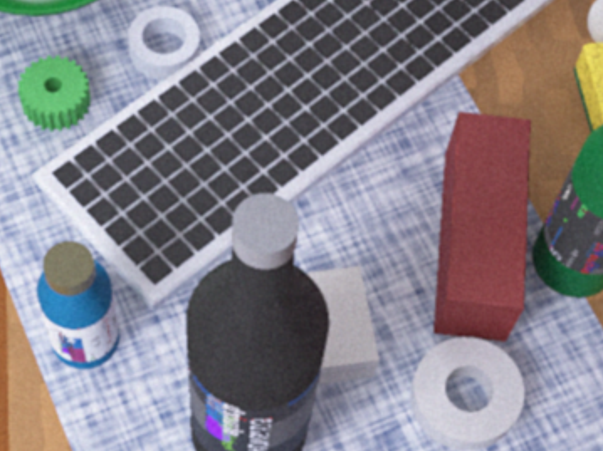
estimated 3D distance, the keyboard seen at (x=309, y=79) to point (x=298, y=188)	87 mm.
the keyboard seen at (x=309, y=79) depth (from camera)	979 mm.
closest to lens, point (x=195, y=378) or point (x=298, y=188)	Point (x=195, y=378).
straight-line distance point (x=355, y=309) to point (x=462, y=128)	144 mm.
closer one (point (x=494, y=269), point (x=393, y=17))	Point (x=494, y=269).
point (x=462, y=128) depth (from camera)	917 mm.
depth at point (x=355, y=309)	886 mm.
